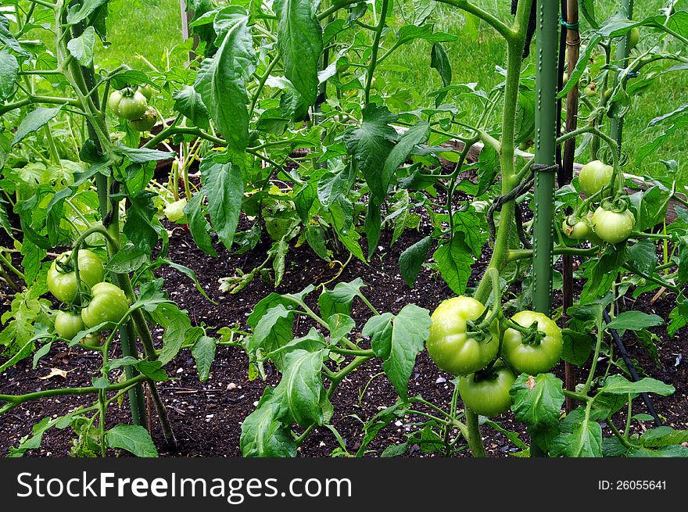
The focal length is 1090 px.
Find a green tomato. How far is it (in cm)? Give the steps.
Location: (458, 339)
Opposite edges: (449, 298), (471, 373)
Size in the image = √((471 − 449)² + (373 − 298)²) = 78 px
Real size ≈ 8.1 cm
Distance = focal length × real size ÷ size in the image = 1090 × 8.1 ÷ 78 = 113.2 cm
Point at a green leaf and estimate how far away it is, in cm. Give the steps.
Location: (230, 84)
Opposite edges: (228, 146), (236, 21)
Size in the image = √((236 − 228)² + (146 − 21)²) = 125 px
Real size ≈ 11.9 cm
Distance = focal length × real size ÷ size in the image = 1090 × 11.9 ÷ 125 = 103.8 cm
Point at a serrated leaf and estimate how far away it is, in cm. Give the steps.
Location: (399, 342)
Opposite edges: (399, 395), (405, 306)
Size in the image = √((405 − 399)² + (395 − 306)²) = 89 px
Real size ≈ 9.2 cm
Distance = focal length × real size ÷ size in the image = 1090 × 9.2 ÷ 89 = 112.7 cm
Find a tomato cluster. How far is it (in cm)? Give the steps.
Location: (491, 350)
Opposite edges: (427, 342), (558, 359)
Size in the image = √((558 − 427)² + (359 − 342)²) = 132 px
Real size ≈ 14.0 cm
Distance = focal length × real size ÷ size in the image = 1090 × 14.0 ÷ 132 = 115.6 cm
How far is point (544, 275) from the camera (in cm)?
123.4
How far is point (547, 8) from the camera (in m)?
1.150
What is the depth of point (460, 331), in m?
1.129
